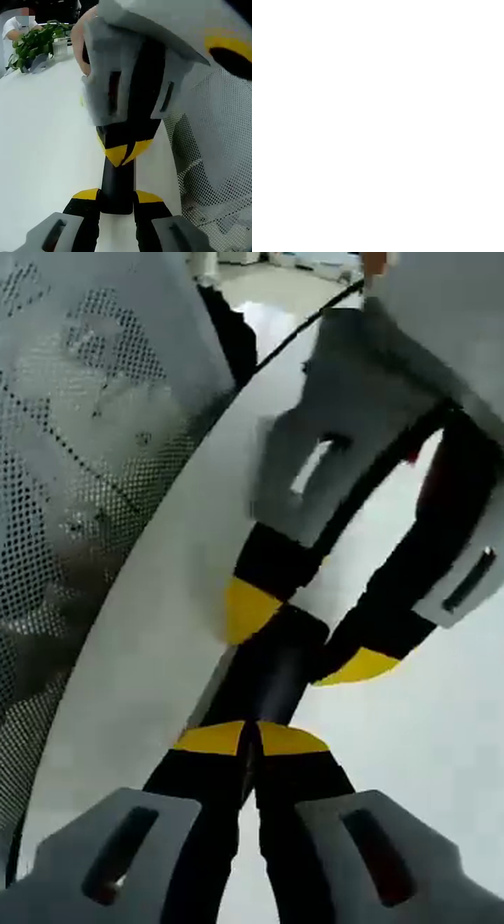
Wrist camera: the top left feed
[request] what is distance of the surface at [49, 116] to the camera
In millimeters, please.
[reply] 183 millimeters
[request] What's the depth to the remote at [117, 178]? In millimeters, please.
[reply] 117 millimeters
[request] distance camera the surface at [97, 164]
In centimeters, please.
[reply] 14.0 centimeters
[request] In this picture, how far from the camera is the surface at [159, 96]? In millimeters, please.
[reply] 78 millimeters
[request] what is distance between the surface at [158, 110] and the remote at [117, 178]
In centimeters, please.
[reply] 8.7 centimeters
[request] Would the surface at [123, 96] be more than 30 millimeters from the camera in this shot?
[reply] Yes
